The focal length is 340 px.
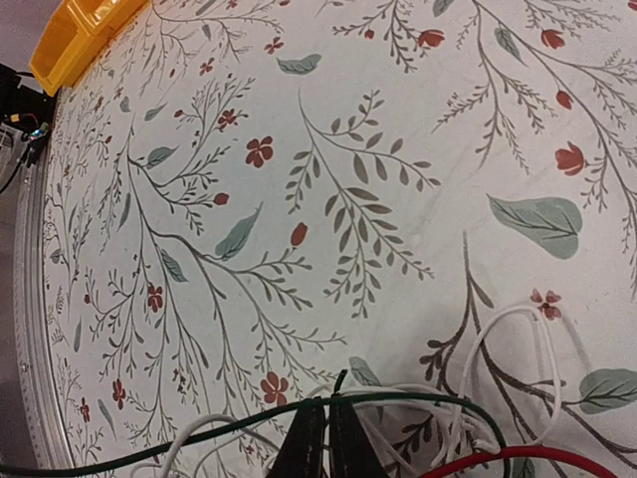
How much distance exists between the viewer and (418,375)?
101mm

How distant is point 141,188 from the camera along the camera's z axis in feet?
0.641

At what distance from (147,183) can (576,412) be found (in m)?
0.239

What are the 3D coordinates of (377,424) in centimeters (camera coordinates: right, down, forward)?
(2.0, 6.4, 10.3)

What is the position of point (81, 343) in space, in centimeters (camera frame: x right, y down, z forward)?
(-17.9, 7.9, 20.3)

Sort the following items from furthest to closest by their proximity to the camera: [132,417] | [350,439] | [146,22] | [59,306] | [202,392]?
[146,22]
[59,306]
[132,417]
[202,392]
[350,439]

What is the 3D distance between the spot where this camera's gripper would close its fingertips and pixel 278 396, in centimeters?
3.5

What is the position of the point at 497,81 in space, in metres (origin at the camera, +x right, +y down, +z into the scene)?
(0.068, -0.059, 0.108)

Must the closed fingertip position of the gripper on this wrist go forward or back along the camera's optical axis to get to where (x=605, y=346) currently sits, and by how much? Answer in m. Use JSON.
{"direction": "back", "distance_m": 0.018}

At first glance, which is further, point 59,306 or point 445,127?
point 59,306

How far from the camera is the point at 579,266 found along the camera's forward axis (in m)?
0.084

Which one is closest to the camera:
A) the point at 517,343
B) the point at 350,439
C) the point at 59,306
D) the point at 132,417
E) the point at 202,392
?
the point at 350,439

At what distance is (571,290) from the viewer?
84 millimetres

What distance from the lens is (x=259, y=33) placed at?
0.178m

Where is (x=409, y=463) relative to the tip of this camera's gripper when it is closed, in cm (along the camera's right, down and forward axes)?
(2.9, 2.4, 0.1)

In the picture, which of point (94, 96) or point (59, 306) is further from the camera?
point (94, 96)

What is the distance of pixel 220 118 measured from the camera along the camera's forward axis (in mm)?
173

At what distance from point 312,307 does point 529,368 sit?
0.259 feet

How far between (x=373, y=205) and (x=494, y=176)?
4.4cm

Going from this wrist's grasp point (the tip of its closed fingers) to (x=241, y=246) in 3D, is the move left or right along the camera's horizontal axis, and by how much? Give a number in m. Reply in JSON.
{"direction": "left", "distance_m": 0.036}

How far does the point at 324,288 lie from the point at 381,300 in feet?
0.072

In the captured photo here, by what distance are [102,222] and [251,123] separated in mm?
145

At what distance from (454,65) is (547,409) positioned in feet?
0.424

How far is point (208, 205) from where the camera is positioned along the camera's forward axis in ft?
0.528

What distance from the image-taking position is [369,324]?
11.3 centimetres

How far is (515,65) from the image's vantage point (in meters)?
0.105

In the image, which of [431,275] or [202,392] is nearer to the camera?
[431,275]
